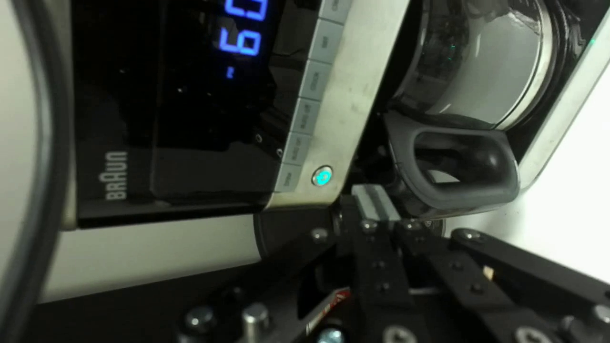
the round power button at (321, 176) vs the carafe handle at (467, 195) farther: the carafe handle
